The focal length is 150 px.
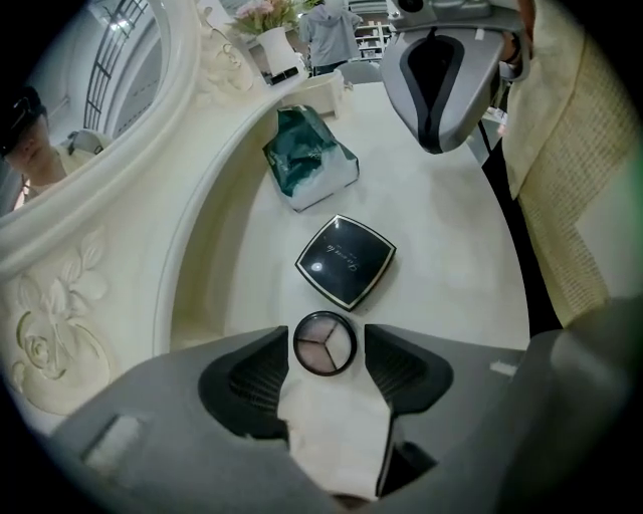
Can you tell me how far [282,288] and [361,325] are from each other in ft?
0.266

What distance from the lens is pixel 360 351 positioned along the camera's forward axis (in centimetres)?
10.7

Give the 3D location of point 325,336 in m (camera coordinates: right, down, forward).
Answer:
(0.001, 0.061, 0.102)

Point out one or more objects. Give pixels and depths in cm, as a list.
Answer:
- black square compact [344,260]: 11.8 cm
- small round eyeshadow compact [324,344]: 10.0 cm

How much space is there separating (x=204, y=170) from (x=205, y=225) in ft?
0.407

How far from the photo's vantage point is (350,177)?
0.156 metres

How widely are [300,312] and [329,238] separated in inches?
2.83

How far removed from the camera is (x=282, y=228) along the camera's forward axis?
0.172m

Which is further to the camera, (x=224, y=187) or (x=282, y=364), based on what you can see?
(x=224, y=187)

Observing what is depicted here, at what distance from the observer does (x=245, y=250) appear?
177mm

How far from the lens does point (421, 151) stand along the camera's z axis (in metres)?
0.161

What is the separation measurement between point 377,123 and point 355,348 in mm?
317

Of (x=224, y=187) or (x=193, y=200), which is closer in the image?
(x=193, y=200)

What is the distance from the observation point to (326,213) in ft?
0.535

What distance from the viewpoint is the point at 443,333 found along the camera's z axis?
0.093 meters

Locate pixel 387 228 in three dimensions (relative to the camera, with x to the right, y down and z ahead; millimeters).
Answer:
(61, -23, 138)

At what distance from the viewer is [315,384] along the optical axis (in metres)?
0.105

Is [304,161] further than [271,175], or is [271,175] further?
[271,175]
